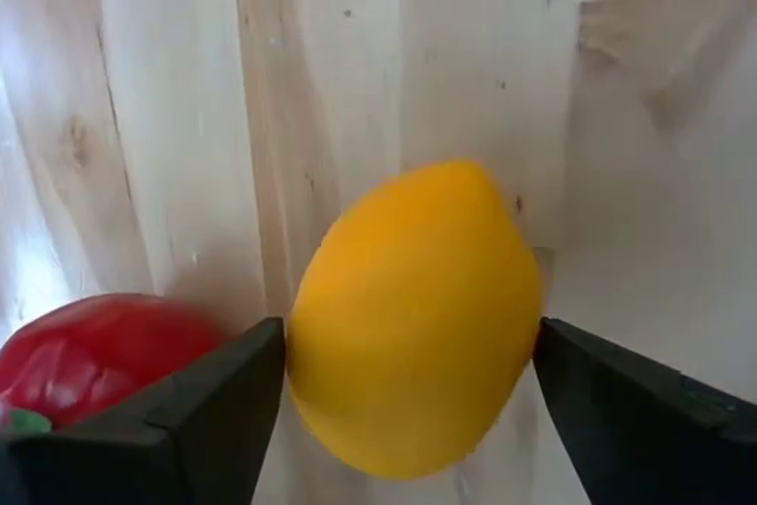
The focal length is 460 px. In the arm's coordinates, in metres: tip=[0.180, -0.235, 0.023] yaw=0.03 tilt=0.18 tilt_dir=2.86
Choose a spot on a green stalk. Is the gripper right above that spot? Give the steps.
Green stalk: pixel (28, 420)
Where the gripper would land: (411, 335)
Error right in the picture ≈ -0.089 m
Error up in the picture ≈ -0.016 m
Picture right, in the arm's axes = (cos(yaw), sin(yaw)) = (cos(0.03), sin(0.03)) = (1.000, 0.030)
Picture up, in the arm's axes = (-sin(yaw), cos(yaw)) = (-0.030, 1.000)
Move = error right × picture right + error up × picture up = -0.089 × (1.000, 0.030) + (-0.016) × (-0.030, 1.000) = (-0.089, -0.019) m
Target = tip + move = (0.180, -0.235) + (-0.089, -0.019) = (0.091, -0.254) m
Distance to move = √((-0.089)² + (-0.019)²) = 0.091 m
Lined up (within 0.02 m)? 0.091 ≥ 0.02, so no
